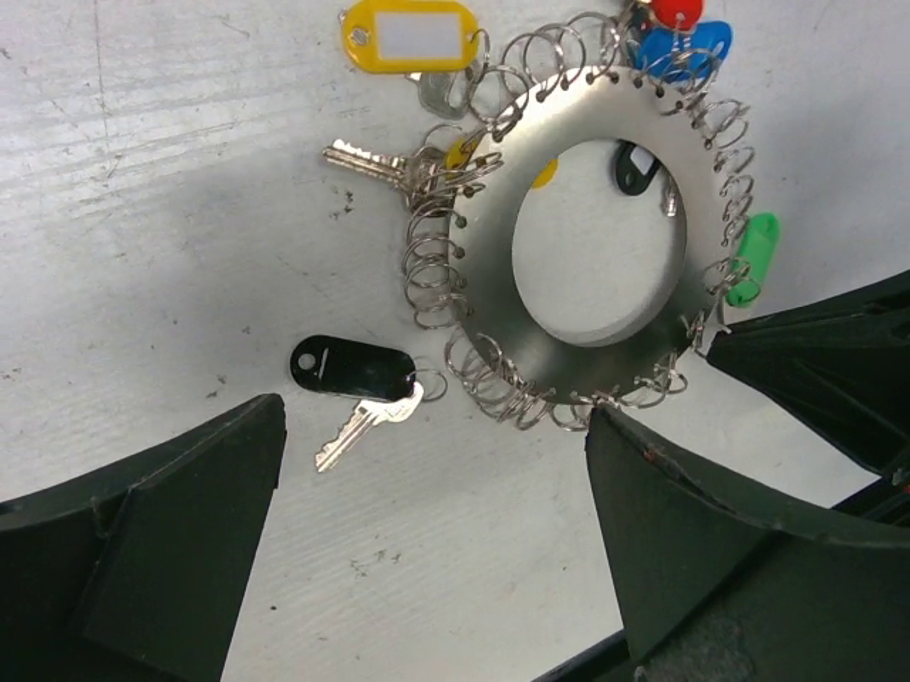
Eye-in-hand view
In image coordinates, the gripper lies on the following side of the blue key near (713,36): left.
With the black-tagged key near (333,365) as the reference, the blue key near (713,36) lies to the right in the picture.
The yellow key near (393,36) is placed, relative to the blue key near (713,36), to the left in this shot.
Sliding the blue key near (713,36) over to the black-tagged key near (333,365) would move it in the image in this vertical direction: down.
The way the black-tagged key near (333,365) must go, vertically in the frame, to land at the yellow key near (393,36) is up.
